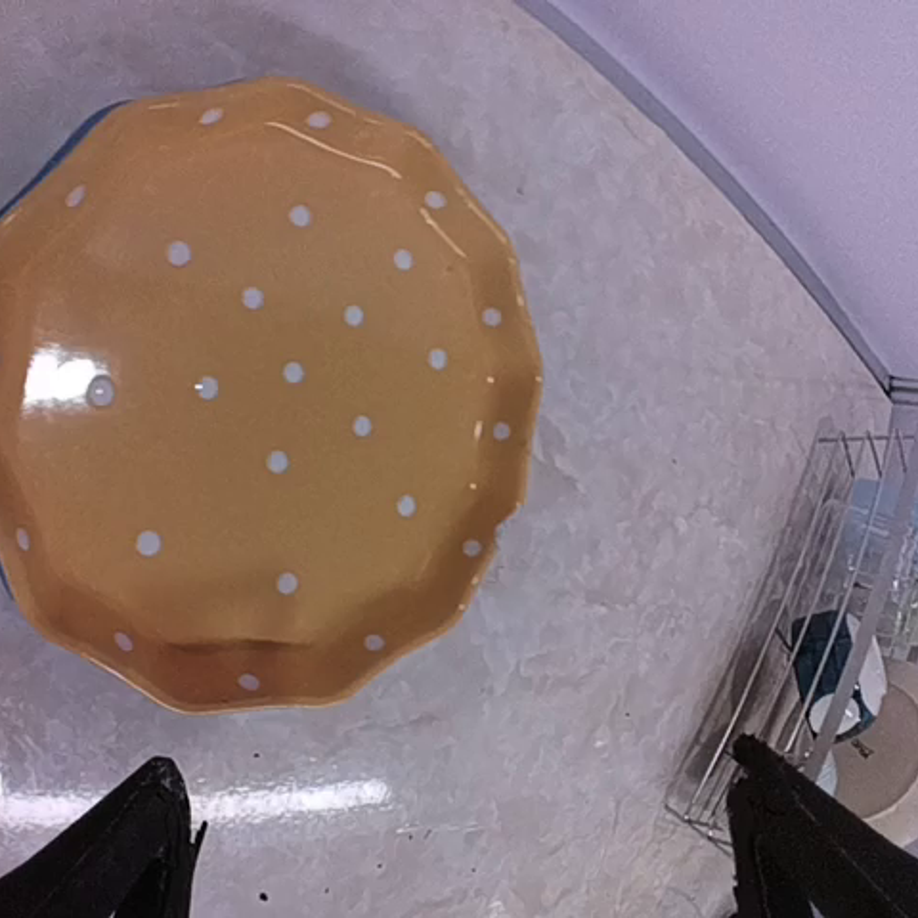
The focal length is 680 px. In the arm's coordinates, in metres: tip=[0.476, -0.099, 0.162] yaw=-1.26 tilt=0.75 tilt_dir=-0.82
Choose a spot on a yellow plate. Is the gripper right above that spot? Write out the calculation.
Yellow plate: at (245, 387)
Going straight down, the gripper lands at: (184, 586)
Gap right in the image ≈ 0.025 m
Gap up in the image ≈ 0.058 m
Image right, in the arm's axes = (cos(yaw), sin(yaw)) = (cos(-1.26), sin(-1.26)) = (0.306, -0.952)
Image up, in the arm's axes = (-sin(yaw), cos(yaw)) = (0.952, 0.306)
Move = gap right · image right + gap up · image up = 0.025 · (0.306, -0.952) + 0.058 · (0.952, 0.306) = (0.063, -0.006) m
Goal = tip + move = (0.476, -0.099) + (0.063, -0.006) = (0.539, -0.105) m
Length of the move = √(0.063² + (-0.006)²) = 0.063 m
Lined up (within 0.02 m)? 0.063 ≥ 0.02, so no
